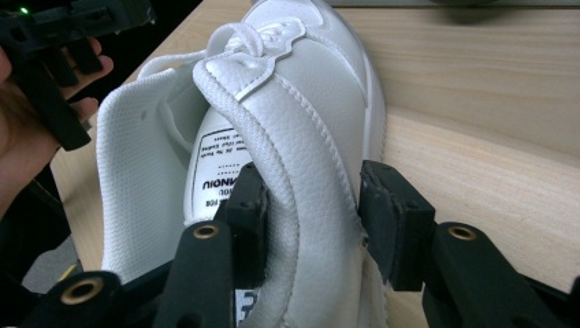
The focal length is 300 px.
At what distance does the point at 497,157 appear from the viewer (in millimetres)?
140

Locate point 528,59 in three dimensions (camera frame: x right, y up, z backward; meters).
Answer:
(0.129, 0.056, -0.160)

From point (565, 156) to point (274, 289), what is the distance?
0.450ft

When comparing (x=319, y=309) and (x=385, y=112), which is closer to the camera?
(x=319, y=309)

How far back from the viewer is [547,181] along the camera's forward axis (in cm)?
12.6

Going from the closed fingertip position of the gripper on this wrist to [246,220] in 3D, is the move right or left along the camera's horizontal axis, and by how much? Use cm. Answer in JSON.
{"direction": "left", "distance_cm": 1.9}

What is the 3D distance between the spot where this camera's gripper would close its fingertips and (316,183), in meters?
0.026

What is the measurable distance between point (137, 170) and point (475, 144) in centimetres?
15.7

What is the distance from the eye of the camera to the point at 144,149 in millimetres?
119

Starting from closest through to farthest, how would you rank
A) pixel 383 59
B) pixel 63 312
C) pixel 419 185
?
pixel 63 312 < pixel 419 185 < pixel 383 59

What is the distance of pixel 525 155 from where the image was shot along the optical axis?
0.135 metres

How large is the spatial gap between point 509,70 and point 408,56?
0.061 meters

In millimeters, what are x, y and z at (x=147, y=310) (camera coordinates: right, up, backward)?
(-29, -30, -61)

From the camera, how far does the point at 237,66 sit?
0.100 m

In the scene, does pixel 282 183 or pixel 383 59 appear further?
pixel 383 59

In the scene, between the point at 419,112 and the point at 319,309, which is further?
the point at 419,112

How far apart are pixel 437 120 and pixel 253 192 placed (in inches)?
5.11

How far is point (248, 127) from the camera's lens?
0.289 ft

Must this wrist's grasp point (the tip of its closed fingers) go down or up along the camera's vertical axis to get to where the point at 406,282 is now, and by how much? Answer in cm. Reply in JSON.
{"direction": "down", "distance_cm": 2.3}

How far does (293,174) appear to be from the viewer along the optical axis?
8.5 centimetres

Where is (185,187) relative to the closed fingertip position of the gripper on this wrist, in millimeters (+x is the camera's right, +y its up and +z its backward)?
(-53, -4, -15)

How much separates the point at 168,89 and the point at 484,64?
0.563 feet

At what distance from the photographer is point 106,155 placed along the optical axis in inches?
4.27

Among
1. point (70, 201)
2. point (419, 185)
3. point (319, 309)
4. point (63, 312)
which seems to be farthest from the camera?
point (70, 201)

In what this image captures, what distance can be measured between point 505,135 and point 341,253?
0.379 ft

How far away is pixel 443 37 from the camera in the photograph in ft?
0.643

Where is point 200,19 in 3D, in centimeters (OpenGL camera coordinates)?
(-13.3, 21.5, -44.1)
